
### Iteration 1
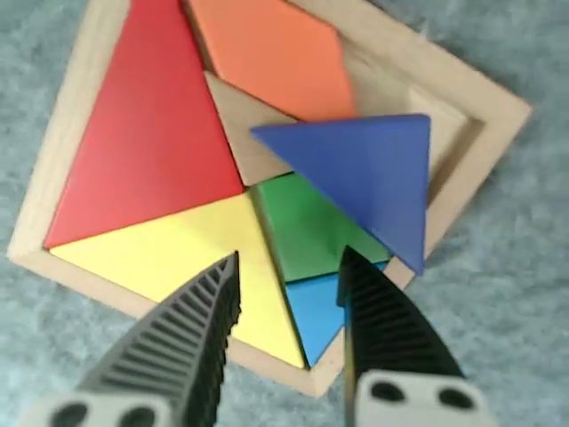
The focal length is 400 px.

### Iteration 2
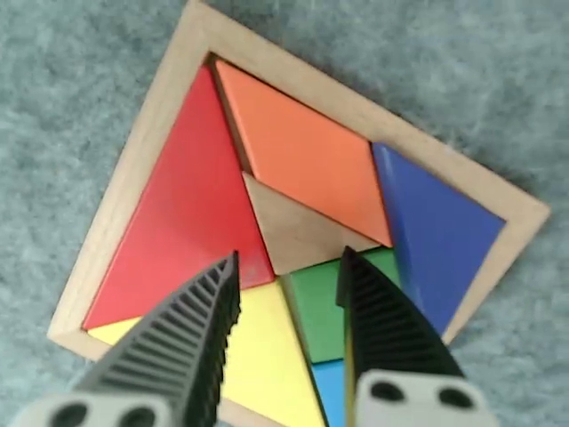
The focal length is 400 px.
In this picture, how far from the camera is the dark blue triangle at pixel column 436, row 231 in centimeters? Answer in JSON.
{"result_cm": 11.0}
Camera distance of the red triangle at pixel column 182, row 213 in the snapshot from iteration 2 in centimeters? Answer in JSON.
{"result_cm": 11.4}
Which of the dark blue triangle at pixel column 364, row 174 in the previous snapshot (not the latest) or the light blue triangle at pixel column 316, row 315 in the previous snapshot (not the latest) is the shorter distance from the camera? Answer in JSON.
{"result": "dark blue triangle"}
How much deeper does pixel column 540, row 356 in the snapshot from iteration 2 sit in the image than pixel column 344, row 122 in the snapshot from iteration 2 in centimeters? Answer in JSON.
{"result_cm": 3.2}
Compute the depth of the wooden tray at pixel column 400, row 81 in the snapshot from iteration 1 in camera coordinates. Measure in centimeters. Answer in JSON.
{"result_cm": 10.5}
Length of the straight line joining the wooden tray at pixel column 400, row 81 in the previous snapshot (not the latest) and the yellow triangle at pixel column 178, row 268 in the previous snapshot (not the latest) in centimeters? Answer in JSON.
{"result_cm": 8.2}
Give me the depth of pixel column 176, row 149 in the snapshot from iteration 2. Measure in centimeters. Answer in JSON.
{"result_cm": 10.8}
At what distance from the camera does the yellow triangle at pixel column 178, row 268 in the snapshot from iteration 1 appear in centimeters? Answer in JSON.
{"result_cm": 12.3}
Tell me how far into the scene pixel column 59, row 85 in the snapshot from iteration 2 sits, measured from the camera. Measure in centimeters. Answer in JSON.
{"result_cm": 10.9}
